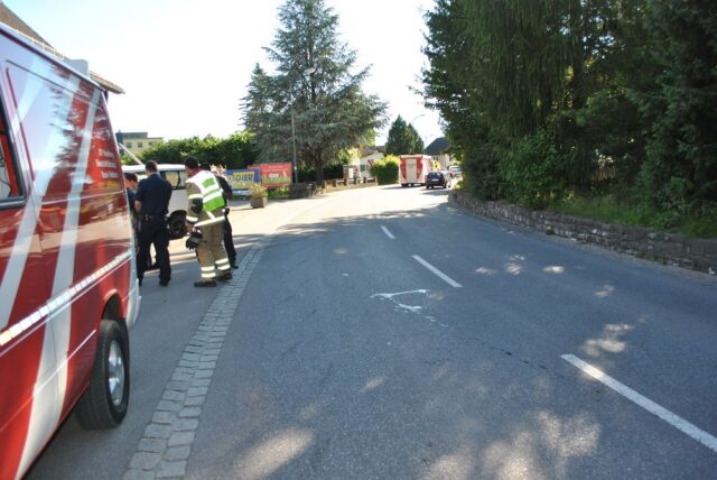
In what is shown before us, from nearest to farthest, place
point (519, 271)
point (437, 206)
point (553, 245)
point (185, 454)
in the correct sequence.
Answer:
point (185, 454), point (519, 271), point (553, 245), point (437, 206)

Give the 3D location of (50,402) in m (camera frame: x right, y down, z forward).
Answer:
(-1.49, 0.79, 2.71)

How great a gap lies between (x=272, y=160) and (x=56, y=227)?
4579 cm

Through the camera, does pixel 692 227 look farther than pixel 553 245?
No

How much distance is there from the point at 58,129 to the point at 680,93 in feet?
30.4

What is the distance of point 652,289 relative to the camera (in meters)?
7.49

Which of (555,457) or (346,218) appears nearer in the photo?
(555,457)

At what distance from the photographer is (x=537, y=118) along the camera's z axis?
1599cm

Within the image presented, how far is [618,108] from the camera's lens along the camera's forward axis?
41.3 feet

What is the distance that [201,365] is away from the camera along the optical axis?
16.6ft

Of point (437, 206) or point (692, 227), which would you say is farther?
point (437, 206)

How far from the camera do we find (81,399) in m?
3.64

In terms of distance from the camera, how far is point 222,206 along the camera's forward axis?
28.6ft

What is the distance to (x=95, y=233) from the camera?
12.7 feet

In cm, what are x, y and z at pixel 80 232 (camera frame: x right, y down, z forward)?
(-172, -5, 345)

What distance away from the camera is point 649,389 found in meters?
4.11

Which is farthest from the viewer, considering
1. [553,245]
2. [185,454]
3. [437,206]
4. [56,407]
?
[437,206]

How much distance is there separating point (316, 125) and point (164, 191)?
37909mm

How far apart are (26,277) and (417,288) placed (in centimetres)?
590

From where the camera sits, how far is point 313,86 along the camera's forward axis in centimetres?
4816

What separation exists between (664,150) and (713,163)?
87 centimetres

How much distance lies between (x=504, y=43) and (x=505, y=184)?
222 inches

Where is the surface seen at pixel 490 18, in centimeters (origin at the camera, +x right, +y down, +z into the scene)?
(357, -600, 1513)
